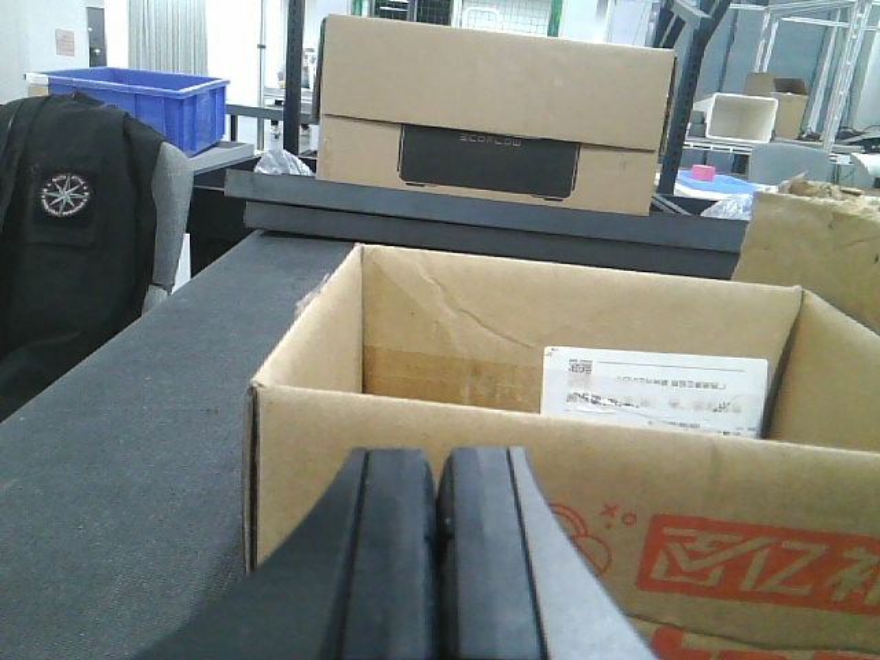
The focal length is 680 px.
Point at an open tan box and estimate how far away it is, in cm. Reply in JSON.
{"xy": [619, 469], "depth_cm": 19.0}
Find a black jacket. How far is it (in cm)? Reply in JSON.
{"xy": [69, 234], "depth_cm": 104.2}
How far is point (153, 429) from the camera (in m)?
0.46
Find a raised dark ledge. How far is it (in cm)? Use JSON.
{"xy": [481, 222], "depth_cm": 93.9}
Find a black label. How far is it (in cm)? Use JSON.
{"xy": [488, 161], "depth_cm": 96.1}
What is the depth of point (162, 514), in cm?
37.0
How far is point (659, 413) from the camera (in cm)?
32.4
